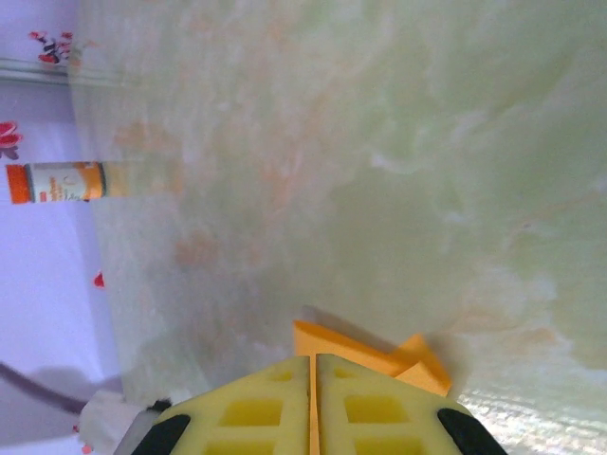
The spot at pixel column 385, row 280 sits 0.141 m from the camera.
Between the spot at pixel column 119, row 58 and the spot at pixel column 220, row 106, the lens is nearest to the spot at pixel column 220, row 106.
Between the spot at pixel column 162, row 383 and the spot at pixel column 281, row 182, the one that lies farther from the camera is the spot at pixel column 162, row 383.
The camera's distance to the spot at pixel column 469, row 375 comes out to 0.118 m.
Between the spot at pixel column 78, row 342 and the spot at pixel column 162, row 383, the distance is 0.376 m.
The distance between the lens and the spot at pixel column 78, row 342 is 0.686 m.
